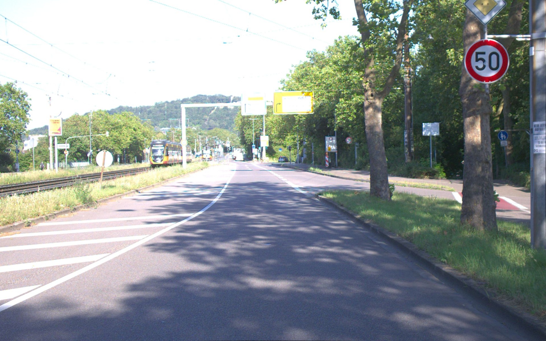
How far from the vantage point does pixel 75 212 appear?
24606 millimetres

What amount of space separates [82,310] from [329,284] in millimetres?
3376

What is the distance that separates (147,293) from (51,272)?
2438 millimetres

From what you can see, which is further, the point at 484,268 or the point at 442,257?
the point at 442,257

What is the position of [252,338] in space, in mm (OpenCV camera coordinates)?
(-152, 1429, 8177)

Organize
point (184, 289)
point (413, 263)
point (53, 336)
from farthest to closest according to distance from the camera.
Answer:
point (413, 263)
point (184, 289)
point (53, 336)

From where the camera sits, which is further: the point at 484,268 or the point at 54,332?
the point at 484,268

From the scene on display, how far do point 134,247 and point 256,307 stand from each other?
6.60 metres

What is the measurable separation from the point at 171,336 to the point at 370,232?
1172 centimetres

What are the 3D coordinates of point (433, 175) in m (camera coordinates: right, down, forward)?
(9.79, 0.50, 58.93)

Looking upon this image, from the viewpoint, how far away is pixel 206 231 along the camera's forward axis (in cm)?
1986

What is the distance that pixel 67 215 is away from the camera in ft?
77.6

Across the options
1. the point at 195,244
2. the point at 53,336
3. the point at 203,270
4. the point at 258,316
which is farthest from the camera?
the point at 195,244

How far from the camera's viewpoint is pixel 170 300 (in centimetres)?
1029

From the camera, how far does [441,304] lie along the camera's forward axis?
1019 cm

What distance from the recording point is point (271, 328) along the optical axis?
8685 mm

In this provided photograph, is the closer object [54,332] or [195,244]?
[54,332]

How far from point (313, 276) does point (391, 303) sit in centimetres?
237

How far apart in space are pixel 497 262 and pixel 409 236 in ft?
15.5

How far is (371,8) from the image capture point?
2675 cm

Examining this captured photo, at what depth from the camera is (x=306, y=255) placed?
15198mm

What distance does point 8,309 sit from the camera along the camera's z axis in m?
9.62

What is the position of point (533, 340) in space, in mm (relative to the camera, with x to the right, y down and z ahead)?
(2187, 1438, 8113)
